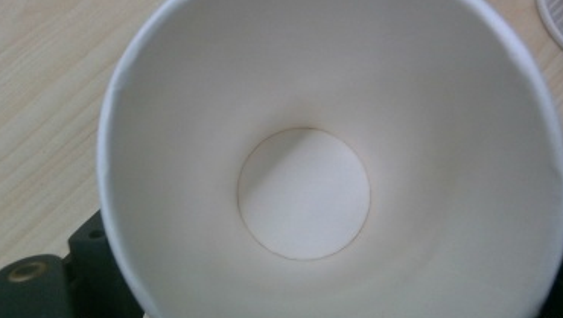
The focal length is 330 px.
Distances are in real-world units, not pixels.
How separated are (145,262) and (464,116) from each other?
7.4 cm

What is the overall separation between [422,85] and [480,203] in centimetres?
3.0

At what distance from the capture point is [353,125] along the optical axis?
11.5 centimetres

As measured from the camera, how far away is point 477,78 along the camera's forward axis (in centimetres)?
6.8

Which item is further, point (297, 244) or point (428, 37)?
point (297, 244)

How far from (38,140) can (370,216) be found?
15.6 centimetres

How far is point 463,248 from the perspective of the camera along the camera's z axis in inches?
2.92

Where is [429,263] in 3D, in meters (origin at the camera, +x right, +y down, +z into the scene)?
(0.036, 0.025, 0.080)

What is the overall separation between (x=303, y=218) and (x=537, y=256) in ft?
0.264

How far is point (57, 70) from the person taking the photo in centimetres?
15.9

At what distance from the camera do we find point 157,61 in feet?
0.217

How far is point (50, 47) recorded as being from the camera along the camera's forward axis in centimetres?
16.1

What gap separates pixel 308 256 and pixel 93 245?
8.1 cm

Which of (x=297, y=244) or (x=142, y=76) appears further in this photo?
(x=297, y=244)

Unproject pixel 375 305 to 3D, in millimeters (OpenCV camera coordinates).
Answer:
(22, 35, 78)

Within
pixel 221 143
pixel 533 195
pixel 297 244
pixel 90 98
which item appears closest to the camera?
pixel 533 195

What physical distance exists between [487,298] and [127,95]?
0.261 ft

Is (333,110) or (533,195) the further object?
(333,110)

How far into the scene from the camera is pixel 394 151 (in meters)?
0.103

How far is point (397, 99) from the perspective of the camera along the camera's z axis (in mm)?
90

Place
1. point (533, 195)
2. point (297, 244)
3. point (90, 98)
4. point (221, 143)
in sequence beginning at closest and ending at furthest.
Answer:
point (533, 195), point (221, 143), point (297, 244), point (90, 98)

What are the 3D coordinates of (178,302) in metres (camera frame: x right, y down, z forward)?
(-0.020, 0.027, 0.061)

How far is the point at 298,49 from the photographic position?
0.283 feet
